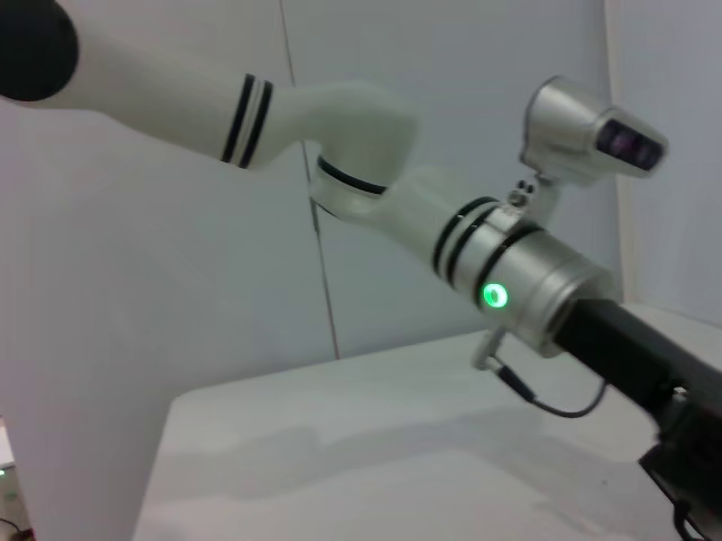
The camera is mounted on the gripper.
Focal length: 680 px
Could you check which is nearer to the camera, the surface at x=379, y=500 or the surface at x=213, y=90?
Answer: Of the surface at x=379, y=500 and the surface at x=213, y=90, the one in front from the camera's view is the surface at x=213, y=90.
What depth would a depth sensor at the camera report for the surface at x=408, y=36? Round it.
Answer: From where the picture was taken, the surface at x=408, y=36 is about 77 centimetres away.
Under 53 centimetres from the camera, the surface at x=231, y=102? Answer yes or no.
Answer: Yes.
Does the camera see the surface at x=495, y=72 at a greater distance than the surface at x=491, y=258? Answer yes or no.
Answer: Yes.
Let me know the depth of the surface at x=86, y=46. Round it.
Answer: Seen from the camera, the surface at x=86, y=46 lies at a depth of 38 centimetres.
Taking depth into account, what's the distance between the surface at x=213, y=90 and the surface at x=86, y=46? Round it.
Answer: The real-world distance between the surface at x=213, y=90 and the surface at x=86, y=46 is approximately 7 centimetres.
